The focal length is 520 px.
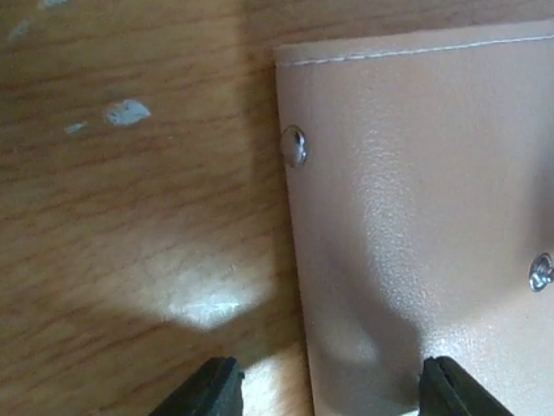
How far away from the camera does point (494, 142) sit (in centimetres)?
9.7

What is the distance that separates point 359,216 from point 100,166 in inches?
1.65

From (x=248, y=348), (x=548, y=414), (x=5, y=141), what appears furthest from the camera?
(x=548, y=414)

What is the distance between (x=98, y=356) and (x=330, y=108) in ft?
0.18

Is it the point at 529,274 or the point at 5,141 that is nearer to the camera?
the point at 5,141

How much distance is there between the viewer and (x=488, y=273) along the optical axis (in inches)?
4.06

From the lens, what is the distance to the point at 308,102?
0.08 metres

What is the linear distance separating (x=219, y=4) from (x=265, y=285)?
5.1 centimetres

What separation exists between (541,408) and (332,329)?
0.07 metres

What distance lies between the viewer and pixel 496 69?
0.09 meters

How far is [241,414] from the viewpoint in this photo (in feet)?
0.33

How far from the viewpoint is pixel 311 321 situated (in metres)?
0.10

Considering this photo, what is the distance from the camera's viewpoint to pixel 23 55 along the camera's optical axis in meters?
0.07

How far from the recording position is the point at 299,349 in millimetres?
107

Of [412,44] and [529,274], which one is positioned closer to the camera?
[412,44]

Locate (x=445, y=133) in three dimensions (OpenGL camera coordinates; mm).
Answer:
(31, 13, -91)

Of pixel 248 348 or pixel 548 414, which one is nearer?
pixel 248 348

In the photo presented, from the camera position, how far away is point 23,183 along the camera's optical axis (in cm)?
7.6

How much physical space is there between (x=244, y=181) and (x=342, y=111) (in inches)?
0.90

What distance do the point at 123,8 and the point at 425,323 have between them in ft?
0.25

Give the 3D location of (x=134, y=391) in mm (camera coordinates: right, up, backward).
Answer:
(-24, -31, -91)

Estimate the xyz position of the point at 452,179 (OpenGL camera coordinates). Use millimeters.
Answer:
(33, 5, -94)

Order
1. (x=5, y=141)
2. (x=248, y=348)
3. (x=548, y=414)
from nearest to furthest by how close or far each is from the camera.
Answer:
(x=5, y=141) < (x=248, y=348) < (x=548, y=414)
